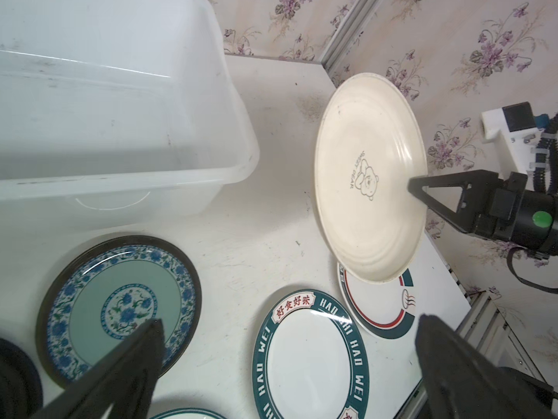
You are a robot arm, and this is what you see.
Prompt: Pulling the cream bear plate @ (369, 144) toward the side edge of the photo it's farthest from: left or right?
Response: left

Prompt: Suppose you trimmed away the left half of the picture. Would most of the cream bear plate @ (369, 144) remain?
Response: yes

